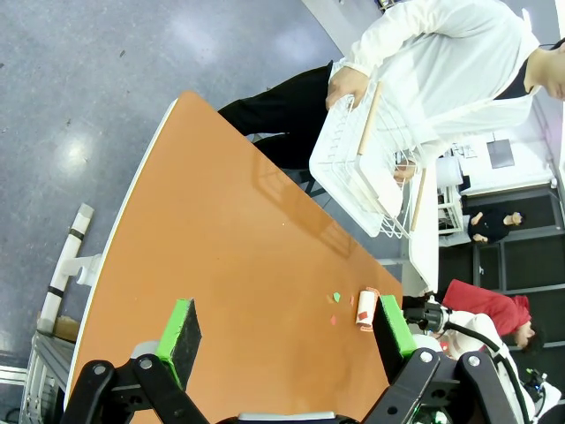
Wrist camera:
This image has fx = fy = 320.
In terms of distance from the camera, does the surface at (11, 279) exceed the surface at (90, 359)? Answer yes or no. Yes
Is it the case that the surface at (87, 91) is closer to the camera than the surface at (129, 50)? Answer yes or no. Yes
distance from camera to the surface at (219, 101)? About 1565 mm
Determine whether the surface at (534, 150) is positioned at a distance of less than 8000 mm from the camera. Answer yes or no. Yes
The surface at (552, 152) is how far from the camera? About 3105 mm
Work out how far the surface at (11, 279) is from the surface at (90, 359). About 724 mm
